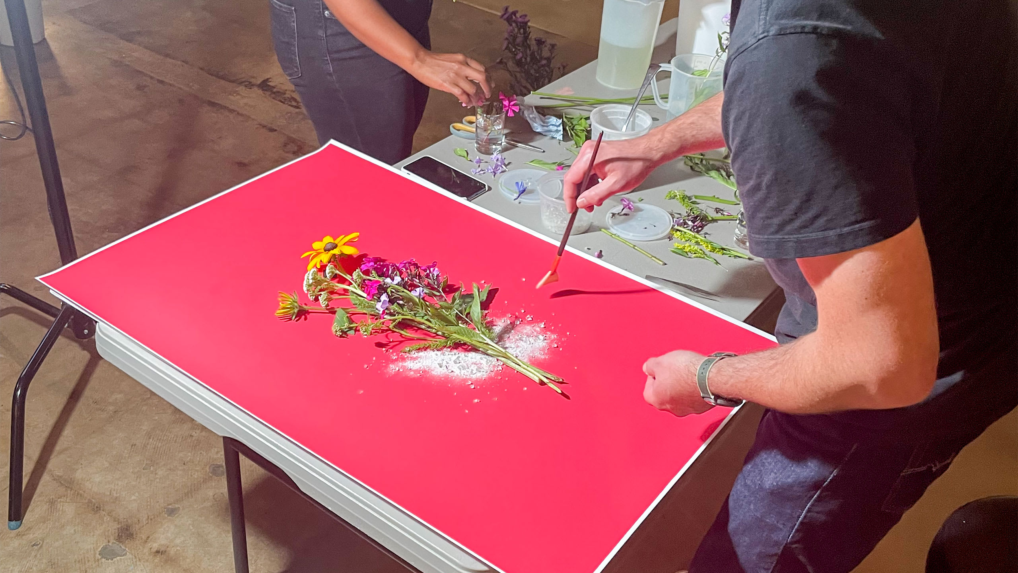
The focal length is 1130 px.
how wide would u say the paintbrush at x=571, y=217 is
Reply in plain English. 0.01 meters
need distance the scissors at x=471, y=131 to the paintbrush at x=571, y=217
Reply in plain English. My estimate is 0.44 meters.
From end to end, how long is the paintbrush at x=571, y=217? Reply in plain English. It comes to about 0.24 meters.
How long is the plastic lid at x=639, y=222, measured along its longest visible side? Reply in plain English. 0.10 meters or so.
